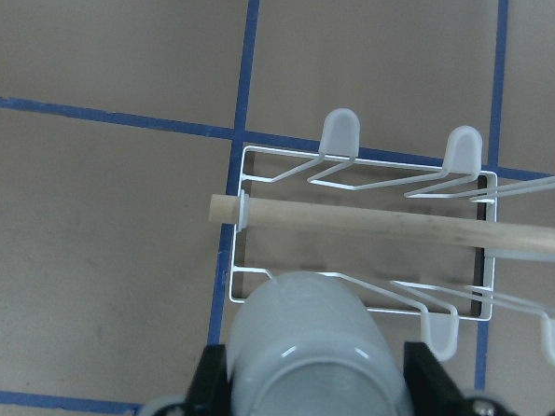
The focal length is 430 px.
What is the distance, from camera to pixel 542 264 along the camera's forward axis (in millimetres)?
388

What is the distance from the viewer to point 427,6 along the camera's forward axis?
1.306 ft

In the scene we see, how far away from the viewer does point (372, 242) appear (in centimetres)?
37.8

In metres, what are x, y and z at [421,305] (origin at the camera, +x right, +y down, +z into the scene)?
(0.125, 0.085, 0.374)

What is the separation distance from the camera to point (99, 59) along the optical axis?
37.1cm

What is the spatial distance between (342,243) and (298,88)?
0.143m

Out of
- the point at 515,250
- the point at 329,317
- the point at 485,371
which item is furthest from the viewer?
the point at 485,371

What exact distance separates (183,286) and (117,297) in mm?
54

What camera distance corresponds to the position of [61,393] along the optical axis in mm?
349

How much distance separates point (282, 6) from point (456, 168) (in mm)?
244

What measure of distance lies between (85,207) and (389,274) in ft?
0.869

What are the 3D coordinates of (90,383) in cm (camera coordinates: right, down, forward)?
(-15.1, 14.2, 35.2)

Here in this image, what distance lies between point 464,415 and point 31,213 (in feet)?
1.173

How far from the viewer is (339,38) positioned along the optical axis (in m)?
0.389

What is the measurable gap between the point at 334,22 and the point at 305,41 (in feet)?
0.107

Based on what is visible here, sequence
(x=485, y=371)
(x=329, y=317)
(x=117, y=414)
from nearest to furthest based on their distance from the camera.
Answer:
(x=329, y=317) < (x=117, y=414) < (x=485, y=371)

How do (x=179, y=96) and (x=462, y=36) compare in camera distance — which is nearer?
(x=179, y=96)

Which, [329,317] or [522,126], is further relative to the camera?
[522,126]

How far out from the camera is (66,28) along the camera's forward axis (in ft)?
1.217

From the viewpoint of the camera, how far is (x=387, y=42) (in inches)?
15.45

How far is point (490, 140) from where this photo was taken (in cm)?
39.3

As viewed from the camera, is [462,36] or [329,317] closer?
[329,317]

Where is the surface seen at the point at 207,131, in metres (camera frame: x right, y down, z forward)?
(-0.060, -0.067, 0.374)
